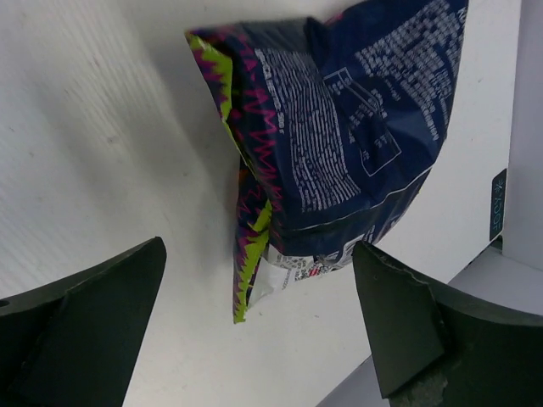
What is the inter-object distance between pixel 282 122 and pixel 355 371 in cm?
38.3

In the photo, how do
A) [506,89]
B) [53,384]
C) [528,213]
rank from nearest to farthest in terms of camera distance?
[53,384]
[506,89]
[528,213]

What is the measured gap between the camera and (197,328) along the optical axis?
25.8 centimetres

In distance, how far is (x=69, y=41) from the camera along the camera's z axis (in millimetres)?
161

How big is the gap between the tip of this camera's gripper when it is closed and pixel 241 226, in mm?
53

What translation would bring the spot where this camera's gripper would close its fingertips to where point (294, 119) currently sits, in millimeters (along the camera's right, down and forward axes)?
(17, -57, 1)

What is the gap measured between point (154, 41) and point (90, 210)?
4.01 inches

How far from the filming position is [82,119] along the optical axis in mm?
174

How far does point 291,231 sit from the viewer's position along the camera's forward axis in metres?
0.166

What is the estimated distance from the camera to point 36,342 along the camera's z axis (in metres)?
0.067

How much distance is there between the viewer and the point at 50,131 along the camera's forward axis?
168 millimetres

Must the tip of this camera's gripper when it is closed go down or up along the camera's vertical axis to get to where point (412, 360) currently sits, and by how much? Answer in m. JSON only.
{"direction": "down", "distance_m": 0.022}

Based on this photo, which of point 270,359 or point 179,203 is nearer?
point 179,203

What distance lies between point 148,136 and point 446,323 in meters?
0.179

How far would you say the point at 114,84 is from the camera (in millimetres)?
176

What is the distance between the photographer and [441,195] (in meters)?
0.377

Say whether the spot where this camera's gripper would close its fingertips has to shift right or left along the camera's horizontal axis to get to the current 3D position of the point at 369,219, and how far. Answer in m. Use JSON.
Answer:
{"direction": "right", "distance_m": 0.062}

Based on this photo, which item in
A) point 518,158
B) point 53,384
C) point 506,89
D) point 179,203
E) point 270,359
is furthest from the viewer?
point 518,158

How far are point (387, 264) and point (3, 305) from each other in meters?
0.104

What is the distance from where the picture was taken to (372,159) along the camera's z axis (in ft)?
0.615

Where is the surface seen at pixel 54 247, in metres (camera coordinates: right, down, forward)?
(-0.123, 0.022, 0.187)

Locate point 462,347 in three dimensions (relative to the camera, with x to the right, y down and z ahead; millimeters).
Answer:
(36, 26, 62)

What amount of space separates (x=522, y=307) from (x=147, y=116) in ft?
1.726

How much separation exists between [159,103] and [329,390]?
0.365 m

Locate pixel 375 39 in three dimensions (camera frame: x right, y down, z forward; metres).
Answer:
(0.065, -0.107, 0.208)

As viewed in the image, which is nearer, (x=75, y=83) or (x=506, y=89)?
(x=75, y=83)

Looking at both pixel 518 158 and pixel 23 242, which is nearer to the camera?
pixel 23 242
